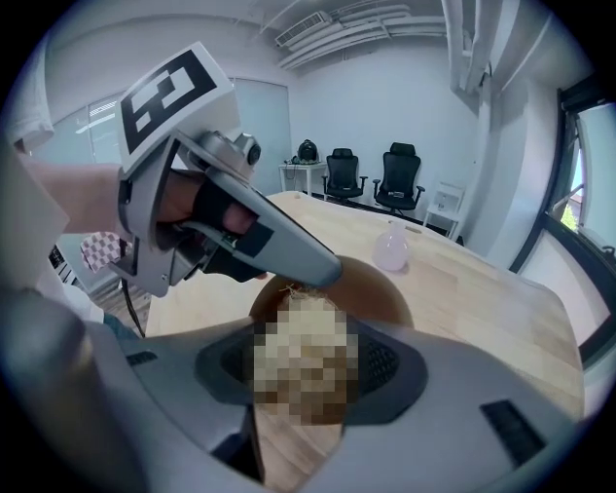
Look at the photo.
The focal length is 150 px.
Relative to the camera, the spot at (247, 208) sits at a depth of 6.8cm.
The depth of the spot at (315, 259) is 9.1cm.
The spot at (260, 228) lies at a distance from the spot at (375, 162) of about 253.9cm.
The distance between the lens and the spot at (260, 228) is 7.1cm.
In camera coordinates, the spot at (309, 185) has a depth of 245.6cm.
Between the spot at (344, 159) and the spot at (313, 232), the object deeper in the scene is the spot at (344, 159).
